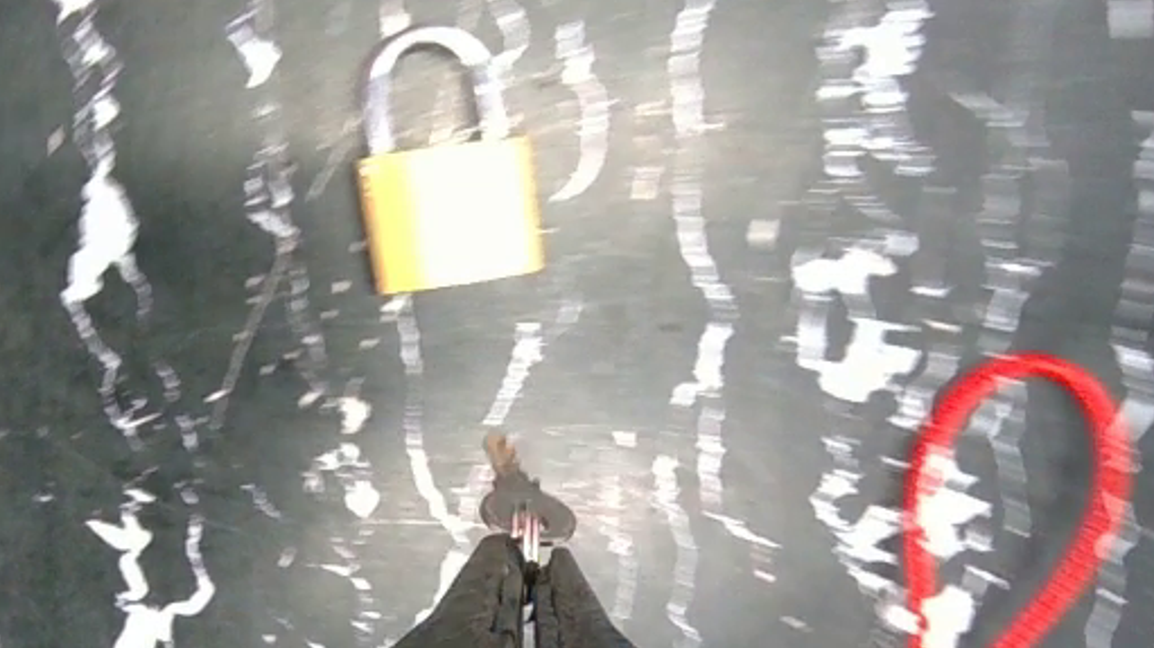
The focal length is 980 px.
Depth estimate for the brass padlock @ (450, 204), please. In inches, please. about 8.7 in
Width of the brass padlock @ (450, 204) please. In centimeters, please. about 3.9 cm
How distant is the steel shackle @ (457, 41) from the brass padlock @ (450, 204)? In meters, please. about 0.038 m
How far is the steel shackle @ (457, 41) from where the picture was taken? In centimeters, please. about 22.3 cm
